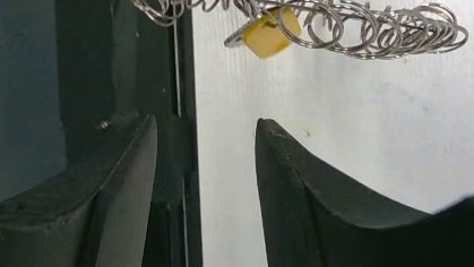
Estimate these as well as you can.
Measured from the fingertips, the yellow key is 0.037 m away.
